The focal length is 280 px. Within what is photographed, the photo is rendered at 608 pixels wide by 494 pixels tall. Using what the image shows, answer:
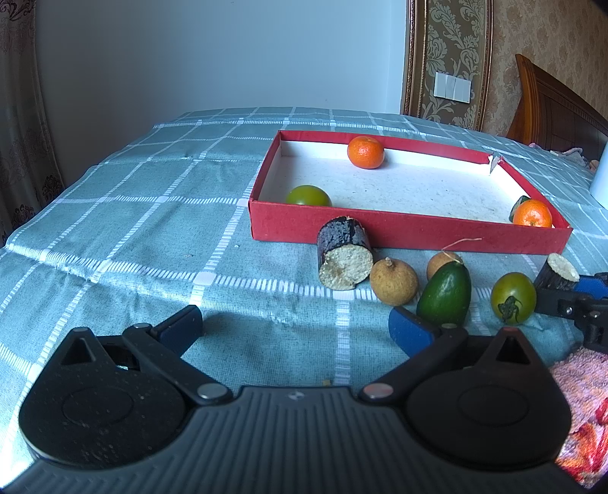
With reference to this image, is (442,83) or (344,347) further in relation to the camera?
(442,83)

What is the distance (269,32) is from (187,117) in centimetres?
38.4

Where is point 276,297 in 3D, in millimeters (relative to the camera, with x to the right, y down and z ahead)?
(-12, 34, 169)

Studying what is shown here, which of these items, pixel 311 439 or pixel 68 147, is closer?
pixel 311 439

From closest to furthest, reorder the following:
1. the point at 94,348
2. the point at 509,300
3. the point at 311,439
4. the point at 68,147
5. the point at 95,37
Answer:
the point at 311,439 < the point at 94,348 < the point at 509,300 < the point at 95,37 < the point at 68,147

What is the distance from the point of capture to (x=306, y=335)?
147 mm

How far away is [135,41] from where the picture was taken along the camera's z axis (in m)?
0.602

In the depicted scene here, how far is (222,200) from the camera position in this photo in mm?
266

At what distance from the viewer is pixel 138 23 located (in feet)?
1.865

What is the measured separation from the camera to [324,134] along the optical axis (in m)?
0.337

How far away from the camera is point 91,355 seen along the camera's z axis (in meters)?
0.067

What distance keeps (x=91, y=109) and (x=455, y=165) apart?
1.012 metres

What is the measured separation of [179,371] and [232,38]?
0.896 m

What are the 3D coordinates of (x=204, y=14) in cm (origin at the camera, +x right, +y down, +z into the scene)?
(-27.1, -67.3, 60.9)

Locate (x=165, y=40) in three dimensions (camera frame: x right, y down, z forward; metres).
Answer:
(-0.394, -0.607, 0.628)

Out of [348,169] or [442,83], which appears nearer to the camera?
[348,169]

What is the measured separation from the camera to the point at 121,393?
51 millimetres

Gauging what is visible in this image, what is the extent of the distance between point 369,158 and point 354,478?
1.025 ft

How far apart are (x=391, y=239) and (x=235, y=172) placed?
20.0 cm

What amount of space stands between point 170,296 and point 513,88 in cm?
144.7

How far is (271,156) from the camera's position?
0.924 ft

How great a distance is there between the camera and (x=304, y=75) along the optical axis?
77.5cm

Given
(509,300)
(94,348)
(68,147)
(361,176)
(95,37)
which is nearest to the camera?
(94,348)
